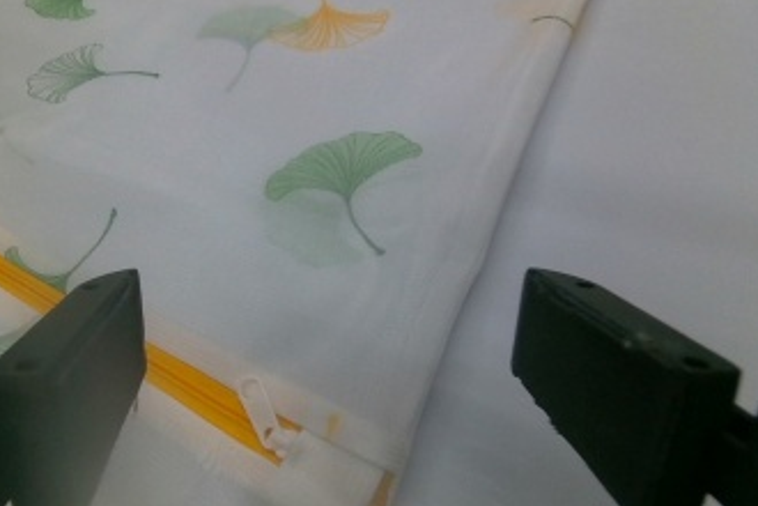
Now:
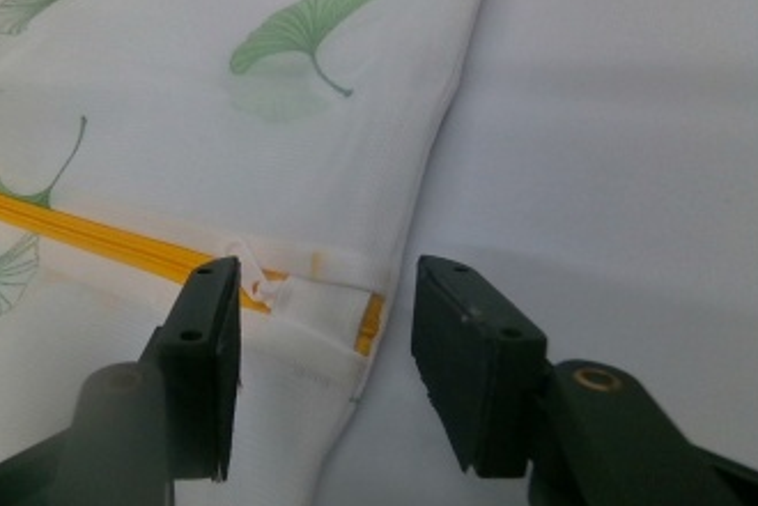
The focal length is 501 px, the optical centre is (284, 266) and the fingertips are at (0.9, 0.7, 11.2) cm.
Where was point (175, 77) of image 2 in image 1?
[208, 187]
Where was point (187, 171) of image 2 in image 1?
[207, 291]
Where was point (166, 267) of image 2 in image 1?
[178, 388]
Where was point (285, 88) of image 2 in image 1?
[318, 228]
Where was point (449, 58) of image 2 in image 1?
[476, 239]
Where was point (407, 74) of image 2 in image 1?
[435, 243]
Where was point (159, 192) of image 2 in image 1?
[177, 308]
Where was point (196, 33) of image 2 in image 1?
[235, 147]
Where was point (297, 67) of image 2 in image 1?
[332, 208]
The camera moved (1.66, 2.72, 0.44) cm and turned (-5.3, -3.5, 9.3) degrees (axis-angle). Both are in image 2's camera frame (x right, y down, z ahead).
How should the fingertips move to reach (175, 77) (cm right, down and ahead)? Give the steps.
In image 1: (208, 187)
Lens distortion: small
With the camera's turn undone = (208, 187) rotated by (5.3, 3.5, -9.3) degrees = (222, 151)
Parallax in y = 151 - 77 = 74 px
Pixels from centre = 151 - 266 = -115 px
Depth = (focal length × move down - pixels from centre × move ahead) / parallax = (501 × 2.72 - (-115) × 0.44) / 74 = (1362.72 - (-50.6)) / 74 = 1413.32 / 74 = 19.1 cm
Right of the camera = (x - centre x) × depth / focal length = (175 - 284) × 19.1 / 501 = -4.2 cm
Down from the camera = (y - centre y) × depth / focal length = (77 - 266) × 19.1 / 501 = -7.2 cm
Offset = (right, down, depth) - fingertips = (-4.2, -7.2, 19.1) - (0.9, 0.7, 11.2) = (-5.1, -7.9, 7.9) cm
Between the fingers? no
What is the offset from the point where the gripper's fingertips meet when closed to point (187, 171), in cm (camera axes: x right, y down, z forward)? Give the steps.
In image 1: (207, 291)
Lens distortion: small
With the camera's turn undone = (207, 291) rotated by (5.3, 3.5, -9.3) degrees = (239, 254)
Parallax in y = 254 - 171 = 83 px
Pixels from centre = 254 - 266 = -12 px
Depth = (focal length × move down - pixels from centre × move ahead) / parallax = (501 × 2.72 - (-12) × 0.44) / 83 = (1362.72 - (-5.28)) / 83 = 1368 / 83 = 16.5 cm
Right of the camera = (x - centre x) × depth / focal length = (187 - 284) × 16.5 / 501 = -3.2 cm
Down from the camera = (y - centre y) × depth / focal length = (171 - 266) × 16.5 / 501 = -3.1 cm
Offset = (right, down, depth) - fingertips = (-3.2, -3.1, 16.5) - (0.9, 0.7, 11.2) = (-4.1, -3.8, 5.3) cm
Between the fingers? no
